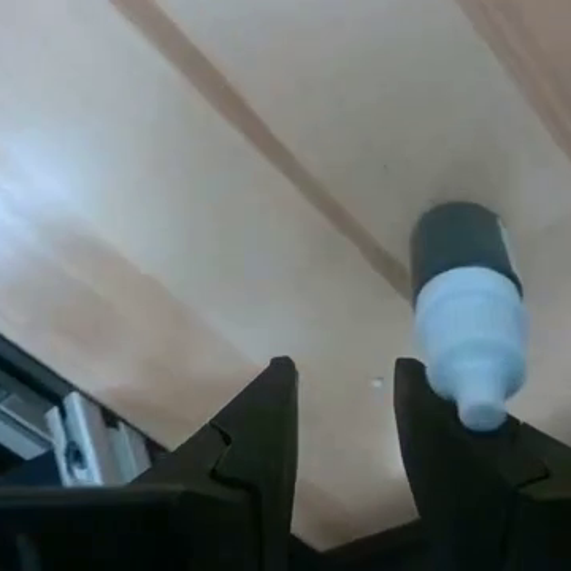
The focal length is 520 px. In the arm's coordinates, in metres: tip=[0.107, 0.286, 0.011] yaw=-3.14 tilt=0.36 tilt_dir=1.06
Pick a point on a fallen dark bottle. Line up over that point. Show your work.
Fallen dark bottle: at (467, 311)
Going straight down, the gripper lands at: (356, 320)
Gap right in the image ≈ 0.019 m
Gap up in the image ≈ 0.028 m
Image right, in the arm's axes = (cos(yaw), sin(yaw)) = (cos(-3.14), sin(-3.14)) = (-1.000, -0.002)
Image up, in the arm's axes = (-sin(yaw), cos(yaw)) = (0.002, -1.000)
Move = gap right * image right + gap up * image up = 0.019 * (-1.000, -0.002) + 0.028 * (0.002, -1.000) = (-0.019, -0.028) m
Goal = tip + move = (0.107, 0.286) + (-0.019, -0.028) = (0.088, 0.258) m
Distance to move = sqrt((-0.019)^2 + (-0.028)^2) = 0.034 m
Lined up before moving (within 0.02 m)? 0.034 >= 0.02, so no
